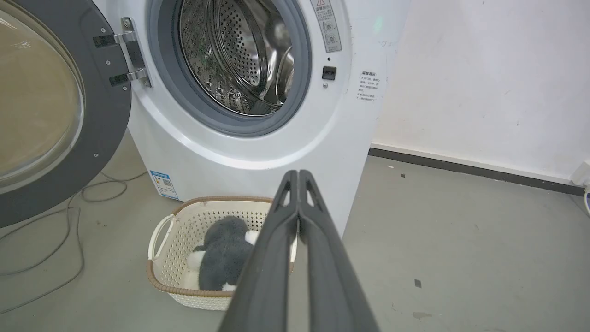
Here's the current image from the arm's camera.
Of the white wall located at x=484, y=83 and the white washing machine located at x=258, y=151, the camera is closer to the white washing machine.
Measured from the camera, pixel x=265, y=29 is seventy-three centimetres away.
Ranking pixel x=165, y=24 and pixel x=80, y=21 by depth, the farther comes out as pixel x=165, y=24.
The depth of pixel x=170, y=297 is fifty-four centimetres.
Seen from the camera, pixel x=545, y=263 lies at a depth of sixty-three centimetres.
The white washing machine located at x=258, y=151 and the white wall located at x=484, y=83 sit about eighty-one centimetres from each other.
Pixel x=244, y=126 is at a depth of fifty-two centimetres.
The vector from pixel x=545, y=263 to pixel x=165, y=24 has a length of one hundred eighteen centimetres.
